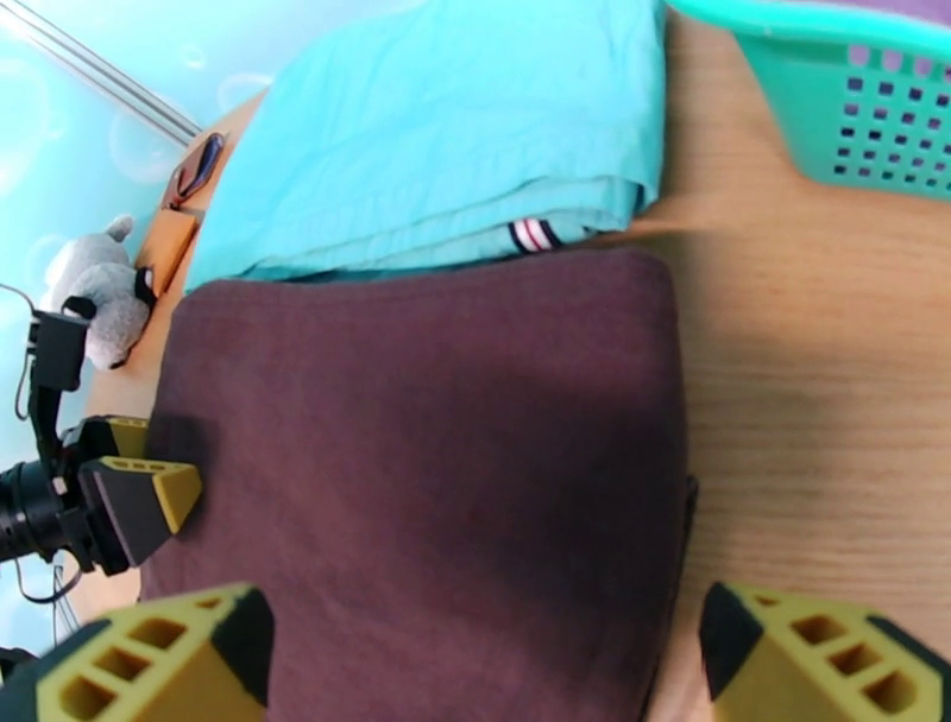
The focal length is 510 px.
How far do the fingertips need to slide left or right to match up with the brown cloth at pixel (440, 460)?
My estimate is 1.8 centimeters left.
the teal cloth at pixel (427, 126) or the green basket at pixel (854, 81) closer to fingers
I'd say the green basket.
By how much should the gripper move forward to bring its tips level with the brown cloth at pixel (440, 460)?
7.0 centimeters forward.
